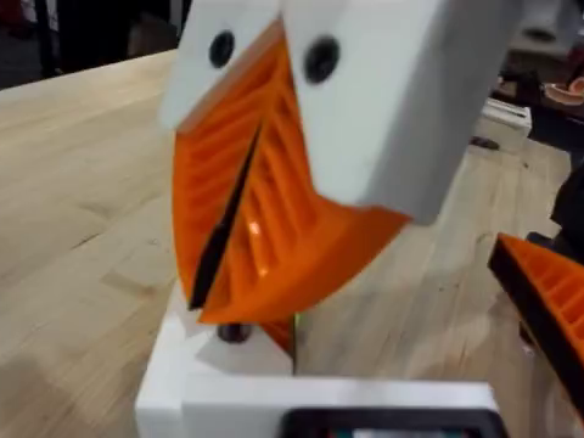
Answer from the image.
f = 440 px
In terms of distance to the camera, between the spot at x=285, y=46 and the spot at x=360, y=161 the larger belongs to the spot at x=285, y=46.
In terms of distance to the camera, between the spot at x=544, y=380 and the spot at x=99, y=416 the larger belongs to the spot at x=544, y=380.
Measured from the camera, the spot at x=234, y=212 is 14.7cm away.
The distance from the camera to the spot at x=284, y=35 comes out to 13.6cm.
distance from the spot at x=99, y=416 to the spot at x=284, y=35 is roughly 25.8cm
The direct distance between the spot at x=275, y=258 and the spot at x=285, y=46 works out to 6.4cm.
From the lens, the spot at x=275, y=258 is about 12.7cm away.
